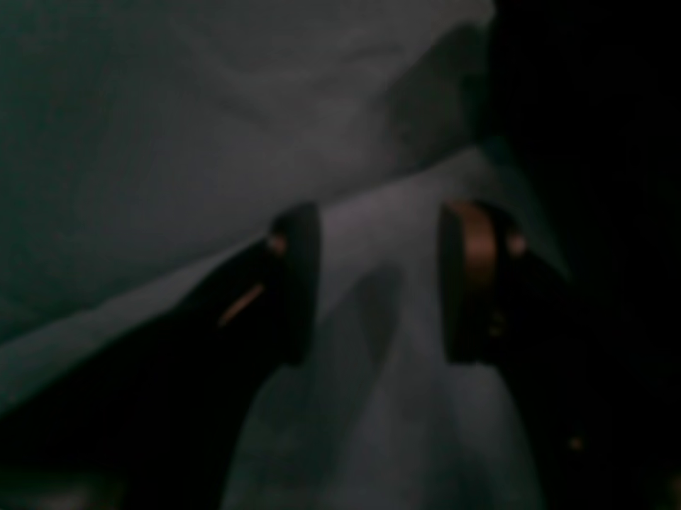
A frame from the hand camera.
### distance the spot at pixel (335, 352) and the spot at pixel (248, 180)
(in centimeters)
A straight line from the spot at pixel (335, 352) to the spot at pixel (248, 180) would be 6.6 centimeters long.

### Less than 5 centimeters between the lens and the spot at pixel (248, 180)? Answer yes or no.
No

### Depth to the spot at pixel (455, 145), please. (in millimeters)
The estimated depth of the spot at pixel (455, 145) from the camera is 126 millimeters.

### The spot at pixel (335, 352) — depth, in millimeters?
The spot at pixel (335, 352) appears at a camera distance of 138 millimeters.

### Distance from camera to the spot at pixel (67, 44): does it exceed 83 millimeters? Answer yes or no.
Yes

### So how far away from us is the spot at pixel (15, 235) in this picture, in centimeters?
The spot at pixel (15, 235) lies at roughly 13.9 centimeters from the camera.

